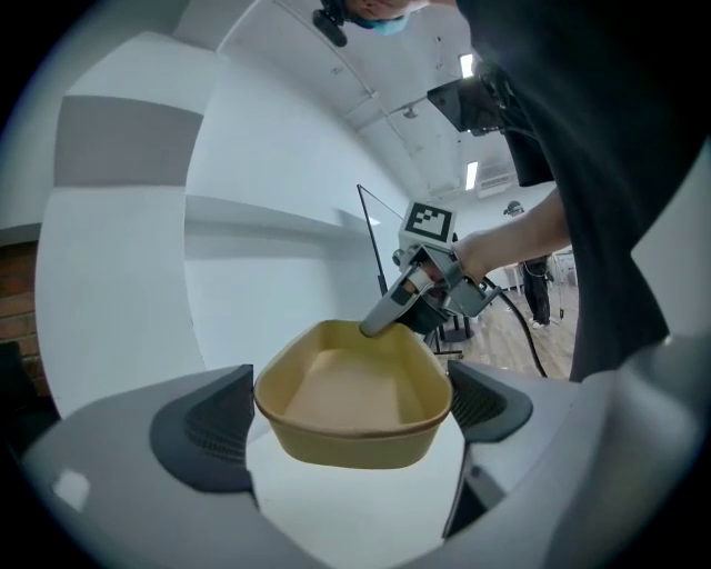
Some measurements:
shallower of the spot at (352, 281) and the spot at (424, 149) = spot at (352, 281)
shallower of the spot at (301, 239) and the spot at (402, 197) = spot at (301, 239)
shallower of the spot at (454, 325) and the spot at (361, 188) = spot at (361, 188)
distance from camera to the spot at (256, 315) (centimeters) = 59.3
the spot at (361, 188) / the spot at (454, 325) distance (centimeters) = 282.9
